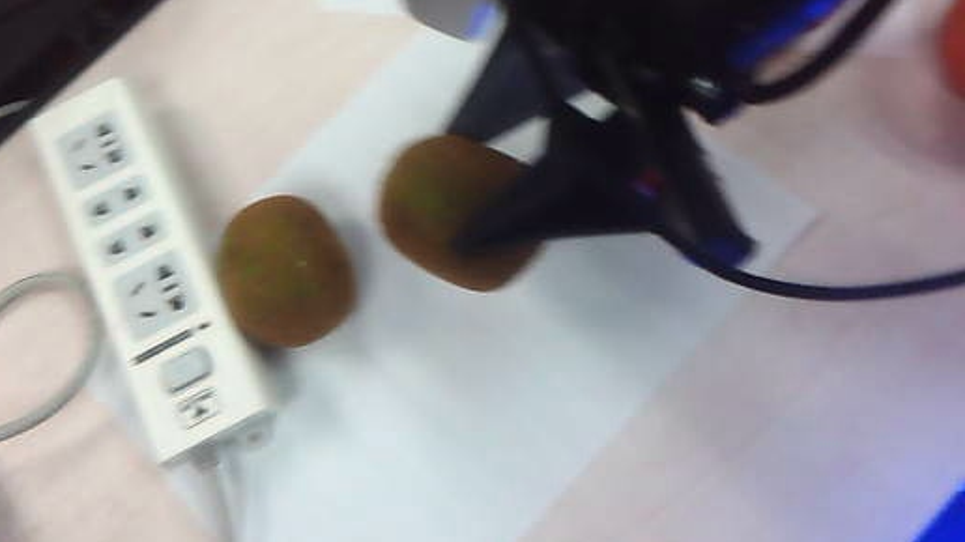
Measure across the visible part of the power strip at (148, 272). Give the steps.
Physical span ≈ 5.6 cm
Opposite edges: (93, 294), (205, 251)
Span in the image = √((205 - 93)² + (294 - 251)²) = 120 px
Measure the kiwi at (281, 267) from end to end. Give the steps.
Physical span ≈ 6.9 cm
Opposite edges: (250, 205), (317, 338)
Span in the image = √((317 - 250)² + (338 - 205)²) = 149 px
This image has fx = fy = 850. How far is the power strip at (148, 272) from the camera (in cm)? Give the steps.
Depth = focal length · physical span / span in the image = 850 · 5.6 / 120 = 39.7 cm
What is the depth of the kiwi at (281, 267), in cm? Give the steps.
Depth = focal length · physical span / span in the image = 850 · 6.9 / 149 = 39.4 cm
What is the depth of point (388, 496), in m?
0.38
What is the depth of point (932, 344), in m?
0.36
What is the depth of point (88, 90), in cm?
48.6
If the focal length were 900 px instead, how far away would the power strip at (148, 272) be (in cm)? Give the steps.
Depth = focal length · physical span / span in the image = 900 · 5.6 / 120 = 42.0 cm
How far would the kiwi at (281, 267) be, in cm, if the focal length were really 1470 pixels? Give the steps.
Depth = focal length · physical span / span in the image = 1470 · 6.9 / 149 = 68.1 cm
